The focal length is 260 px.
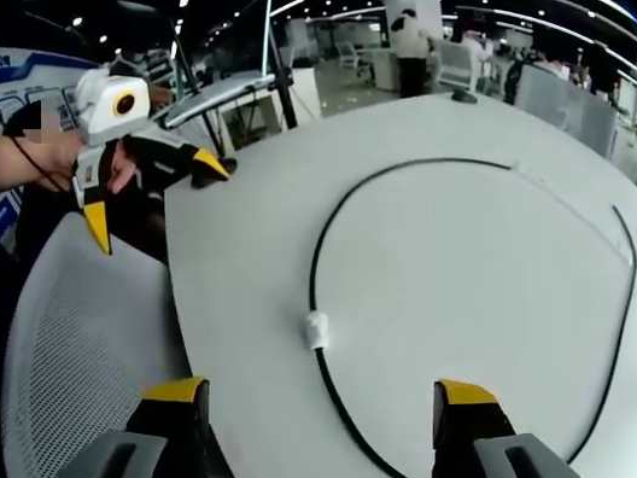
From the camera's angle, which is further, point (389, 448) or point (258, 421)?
point (258, 421)

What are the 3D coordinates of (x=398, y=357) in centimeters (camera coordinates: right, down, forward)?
(6.7, 9.6, 18.6)

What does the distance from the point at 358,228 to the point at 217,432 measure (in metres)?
0.264

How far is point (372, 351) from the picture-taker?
19.4cm

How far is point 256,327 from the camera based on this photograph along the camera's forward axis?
0.228 metres

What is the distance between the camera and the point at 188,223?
0.378 metres

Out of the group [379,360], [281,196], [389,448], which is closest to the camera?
[389,448]

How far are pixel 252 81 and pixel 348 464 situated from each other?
2.117 ft

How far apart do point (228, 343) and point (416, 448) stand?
0.191 metres

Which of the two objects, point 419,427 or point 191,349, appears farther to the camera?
point 191,349

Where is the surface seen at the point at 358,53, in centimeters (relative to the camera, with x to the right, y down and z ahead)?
(73.5, -333.7, 365.3)

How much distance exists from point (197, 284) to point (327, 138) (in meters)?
0.401

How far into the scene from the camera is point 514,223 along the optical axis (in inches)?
10.64

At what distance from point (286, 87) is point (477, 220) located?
2.009 feet

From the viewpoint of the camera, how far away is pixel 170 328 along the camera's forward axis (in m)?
0.255

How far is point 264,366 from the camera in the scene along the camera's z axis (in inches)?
7.79

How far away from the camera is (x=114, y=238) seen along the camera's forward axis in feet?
0.875

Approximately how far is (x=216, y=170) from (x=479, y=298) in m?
0.303

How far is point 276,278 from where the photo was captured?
26.8cm

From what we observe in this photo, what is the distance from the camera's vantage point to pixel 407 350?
0.622 ft

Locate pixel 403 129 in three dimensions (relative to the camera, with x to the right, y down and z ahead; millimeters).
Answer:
(191, -249, 517)

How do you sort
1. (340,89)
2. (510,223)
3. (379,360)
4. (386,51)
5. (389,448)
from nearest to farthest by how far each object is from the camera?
(389,448) < (379,360) < (510,223) < (386,51) < (340,89)

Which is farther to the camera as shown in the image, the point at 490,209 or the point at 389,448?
the point at 490,209
